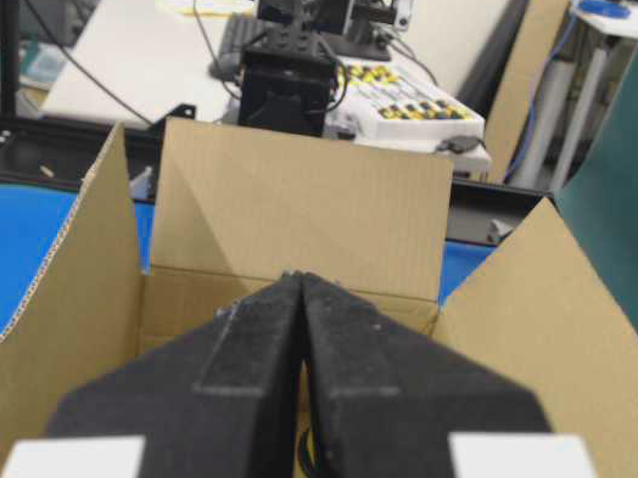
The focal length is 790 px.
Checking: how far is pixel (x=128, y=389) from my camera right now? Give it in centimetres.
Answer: 9.7 centimetres.
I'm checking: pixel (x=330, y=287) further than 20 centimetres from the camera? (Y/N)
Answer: N.
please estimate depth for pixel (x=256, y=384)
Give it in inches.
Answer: I'd say 4.0 inches.
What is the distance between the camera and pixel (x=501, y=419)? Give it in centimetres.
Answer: 8.8 centimetres.
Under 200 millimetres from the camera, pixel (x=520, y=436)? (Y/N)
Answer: Y.
